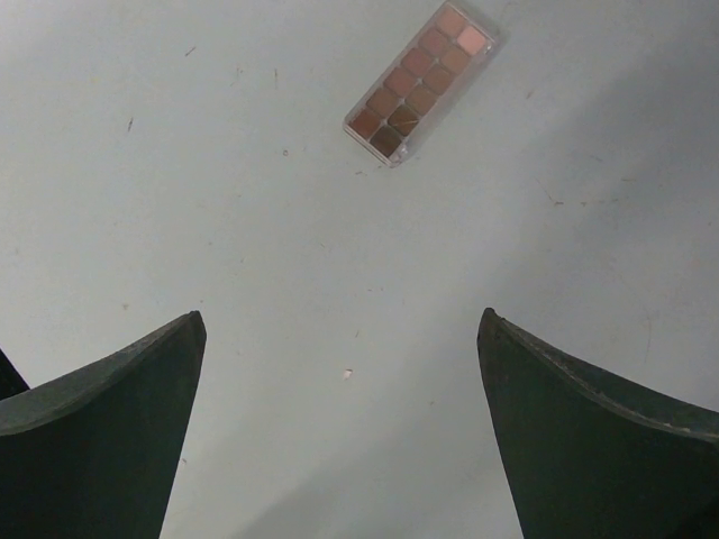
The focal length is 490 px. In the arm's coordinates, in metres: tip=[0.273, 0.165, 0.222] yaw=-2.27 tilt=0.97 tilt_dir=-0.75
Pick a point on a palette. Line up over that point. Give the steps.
Palette: at (394, 117)
Spot straight below the gripper: (322, 314)
Error right in the image ≈ 0.053 m
Error up in the image ≈ 0.148 m
Image right, in the arm's axes = (cos(yaw), sin(yaw)) = (cos(-2.27), sin(-2.27)) = (-0.644, -0.765)
Image up, in the arm's axes = (-sin(yaw), cos(yaw)) = (0.765, -0.644)
Move = error right · image right + error up · image up = 0.053 · (-0.644, -0.765) + 0.148 · (0.765, -0.644) = (0.079, -0.136) m
Target = tip + move = (0.273, 0.165) + (0.079, -0.136) = (0.352, 0.029) m
Length of the move = √(0.079² + (-0.136)²) = 0.157 m
Lined up before the move (within 0.02 m)? 0.157 ≥ 0.02, so no
